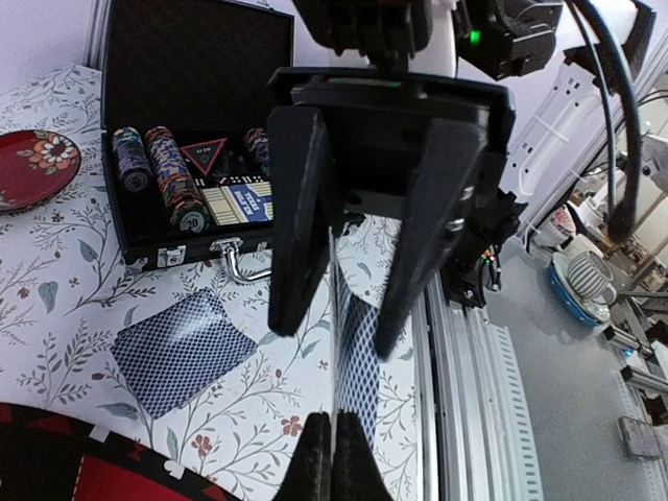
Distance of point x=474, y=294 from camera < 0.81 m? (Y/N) Y
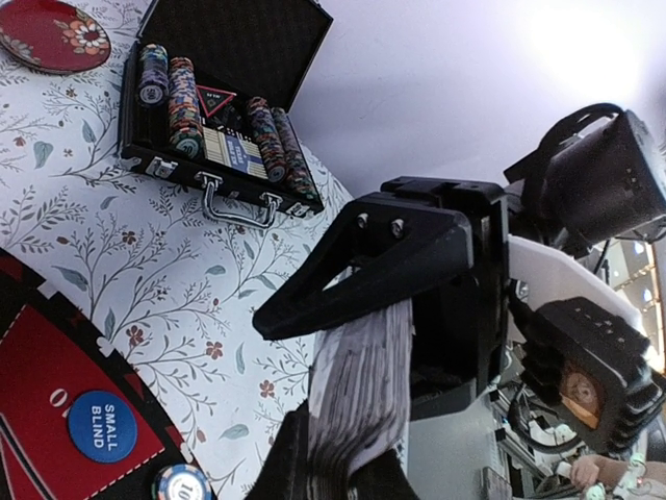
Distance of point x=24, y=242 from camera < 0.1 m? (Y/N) N
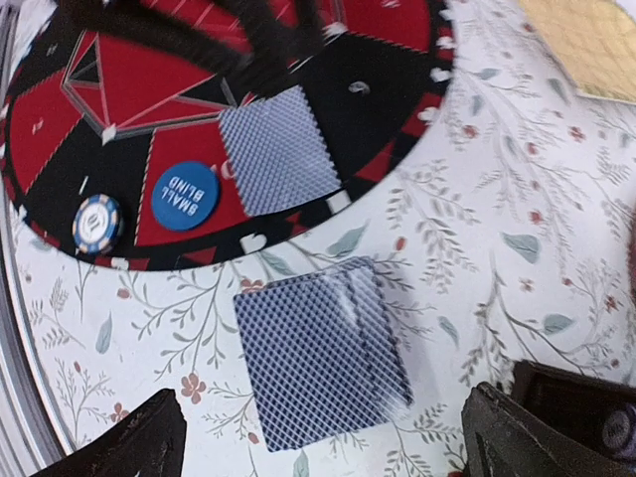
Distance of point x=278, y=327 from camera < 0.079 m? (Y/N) N
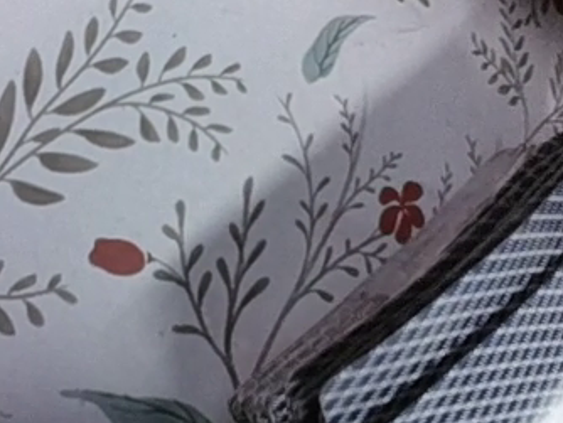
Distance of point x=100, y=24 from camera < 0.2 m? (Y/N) Y
